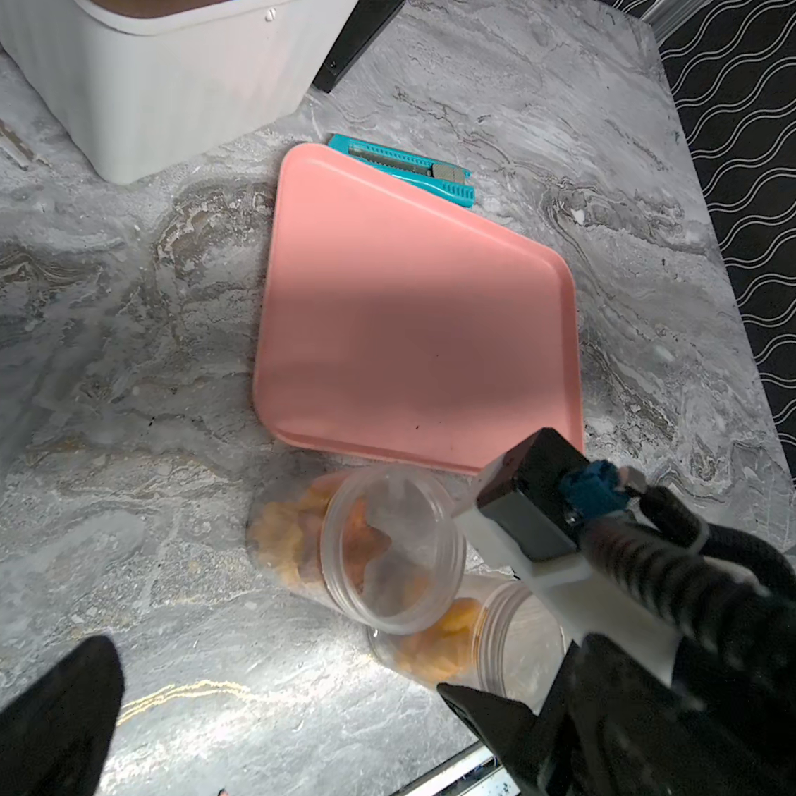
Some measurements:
The side of the gripper that the pink tray at (x=416, y=308) is on is the right.
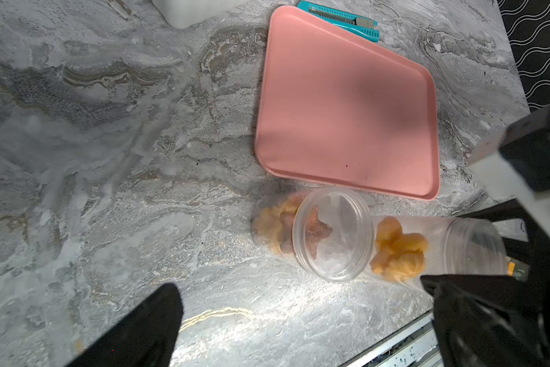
The side of the gripper that the teal cutter at (x=339, y=17) is on is the right.
